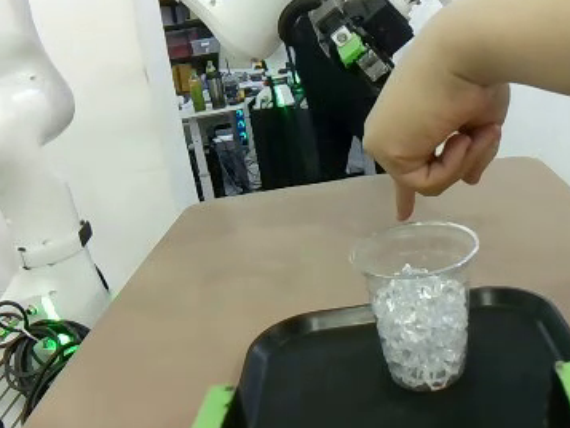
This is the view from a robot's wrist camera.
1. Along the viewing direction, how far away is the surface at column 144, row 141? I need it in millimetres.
The surface at column 144, row 141 sits about 1823 millimetres away.
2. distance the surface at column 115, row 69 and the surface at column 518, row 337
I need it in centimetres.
Looks like 160.1 centimetres.
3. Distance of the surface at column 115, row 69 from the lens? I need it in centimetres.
Roughly 174.4 centimetres.
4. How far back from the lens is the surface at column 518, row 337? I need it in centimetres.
Approximately 42.1 centimetres.
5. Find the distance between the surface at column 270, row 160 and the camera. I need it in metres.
Close to 2.993 metres.
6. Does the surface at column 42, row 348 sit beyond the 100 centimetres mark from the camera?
nope
